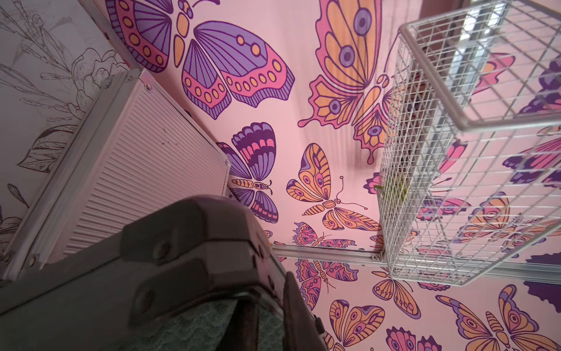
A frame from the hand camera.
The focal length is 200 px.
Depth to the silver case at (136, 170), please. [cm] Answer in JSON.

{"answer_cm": 20.5}

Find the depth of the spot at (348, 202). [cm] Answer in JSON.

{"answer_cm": 48.6}

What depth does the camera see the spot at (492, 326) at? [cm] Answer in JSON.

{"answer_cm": 51.0}

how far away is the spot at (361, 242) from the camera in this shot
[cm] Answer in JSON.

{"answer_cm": 63.4}

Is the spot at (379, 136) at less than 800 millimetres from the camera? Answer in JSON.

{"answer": true}

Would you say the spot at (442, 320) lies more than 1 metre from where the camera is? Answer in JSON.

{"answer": false}

